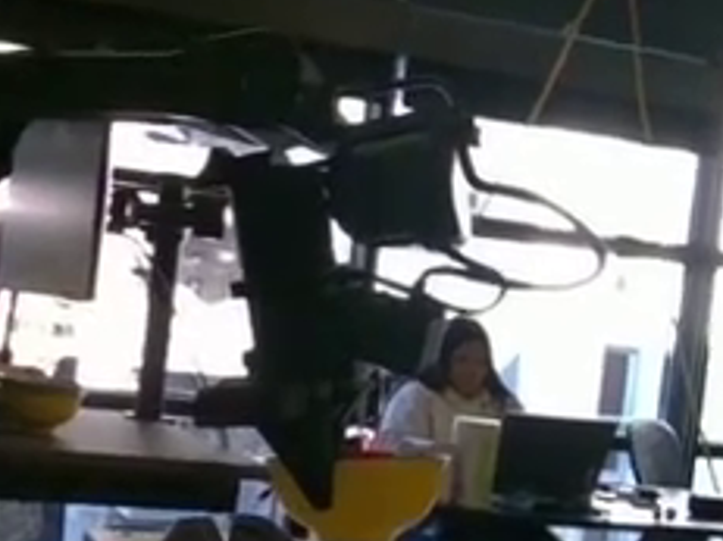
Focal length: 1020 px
What depth does the camera see the surface at (23,126) at? Roughly is fine. Write numbers in words.
Two feet.
How far is the surface at (505,470) located from the surface at (23,126)? Roughly is fine. Write numbers in words.
Seven feet.
The surface at (402,470) and the surface at (505,470): which one is nearer to the camera?
The surface at (402,470).
Checking: how far is the surface at (35,111) from my camera right now? Roughly is fine. Write numbers in words.
Two feet.
Which is farther out, the surface at (524,101) or the surface at (533,476)?
The surface at (524,101).
How far from the camera would you say the surface at (73,23) is? Roughly is fine. Write numbers in words.
Eleven feet.
